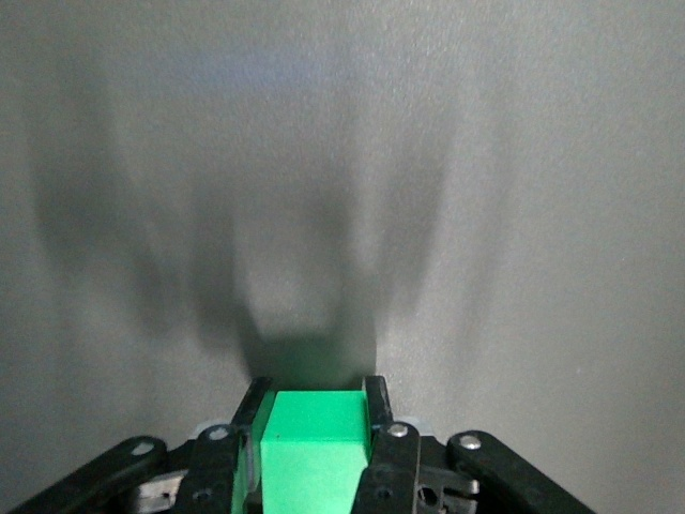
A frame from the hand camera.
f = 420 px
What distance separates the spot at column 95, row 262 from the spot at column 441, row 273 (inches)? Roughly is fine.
Straight line: 5 inches.
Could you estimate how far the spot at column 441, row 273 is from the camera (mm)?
157 millimetres or so.
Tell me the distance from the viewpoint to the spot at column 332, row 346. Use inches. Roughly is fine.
The spot at column 332, row 346 sits about 6 inches away.
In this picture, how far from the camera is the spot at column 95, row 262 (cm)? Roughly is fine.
Around 15 centimetres.
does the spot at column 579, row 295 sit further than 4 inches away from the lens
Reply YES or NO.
YES
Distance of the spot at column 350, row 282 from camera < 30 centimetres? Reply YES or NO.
YES
